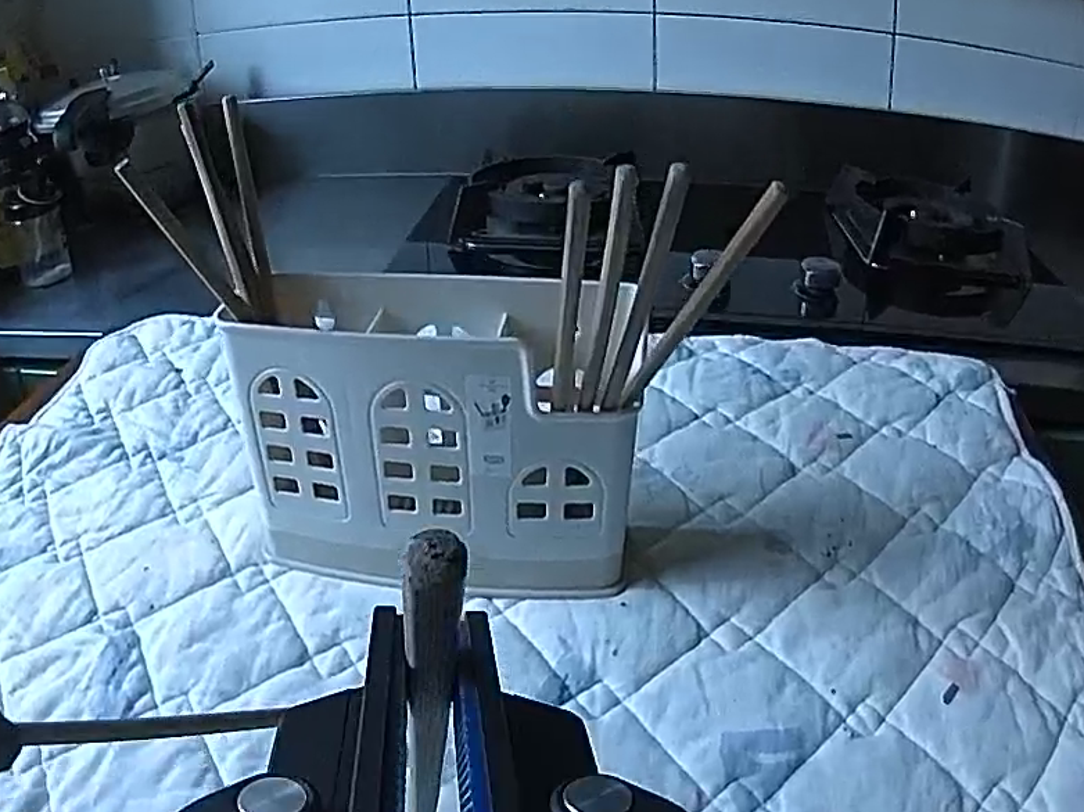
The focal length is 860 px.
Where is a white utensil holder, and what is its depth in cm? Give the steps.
Pixel: (392, 395)
Edges: (245, 431), (634, 439)
Apparent size = √((634 - 245)² + (439 - 431)²) = 389 px
True size ≈ 18.2 cm
Distance from the camera = focal length · true size / apparent size = 860 · 18.2 / 389 = 40.2 cm
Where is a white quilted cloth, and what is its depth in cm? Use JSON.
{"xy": [854, 632], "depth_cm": 36.5}
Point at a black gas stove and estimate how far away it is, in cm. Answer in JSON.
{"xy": [878, 257], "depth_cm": 76.9}
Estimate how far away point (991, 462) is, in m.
0.463
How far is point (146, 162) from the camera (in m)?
1.036
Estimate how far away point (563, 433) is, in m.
0.366
